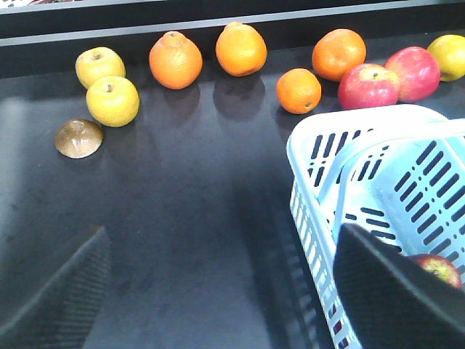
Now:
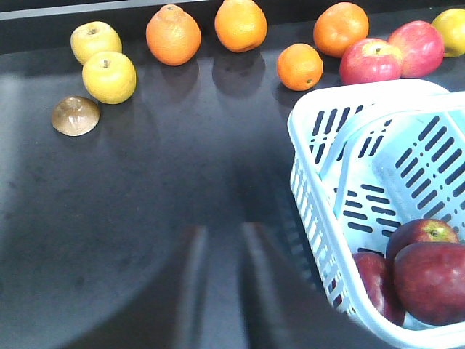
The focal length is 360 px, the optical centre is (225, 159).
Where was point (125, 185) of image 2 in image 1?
[126, 207]
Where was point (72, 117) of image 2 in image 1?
[75, 140]
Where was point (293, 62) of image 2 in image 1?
[292, 87]
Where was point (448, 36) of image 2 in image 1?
[444, 61]
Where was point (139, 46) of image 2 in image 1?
[142, 70]
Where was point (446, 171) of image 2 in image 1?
[444, 195]
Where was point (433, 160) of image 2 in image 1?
[431, 184]
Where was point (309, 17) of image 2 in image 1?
[308, 43]
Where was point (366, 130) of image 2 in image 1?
[363, 155]
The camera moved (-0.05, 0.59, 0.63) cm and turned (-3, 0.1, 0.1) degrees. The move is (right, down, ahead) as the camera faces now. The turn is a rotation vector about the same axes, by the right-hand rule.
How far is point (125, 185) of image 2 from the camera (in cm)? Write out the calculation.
Match in image 1: (126, 207)
Lens distortion: small
Without the rotation = (126, 207) rotated by (3, -0.1, -0.1) degrees = (126, 188)
Parallax in y = 188 − 185 = 3 px, too small to triangulate
Estimated depth ≈ 51.2 cm
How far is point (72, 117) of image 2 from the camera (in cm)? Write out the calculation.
Match in image 1: (75, 140)
Lens distortion: small
Without the rotation = (75, 140) rotated by (3, -0.1, -0.1) degrees = (74, 121)
Parallax in y = 121 − 117 = 4 px, too small to triangulate
Estimated depth ≈ 55.5 cm
